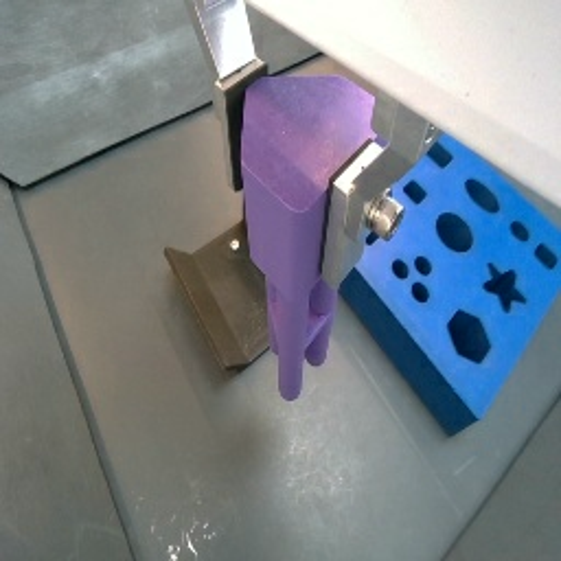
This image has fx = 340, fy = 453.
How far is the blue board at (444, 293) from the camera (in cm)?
38.2
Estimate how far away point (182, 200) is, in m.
0.429
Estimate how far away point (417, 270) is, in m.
0.375
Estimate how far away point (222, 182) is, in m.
0.447
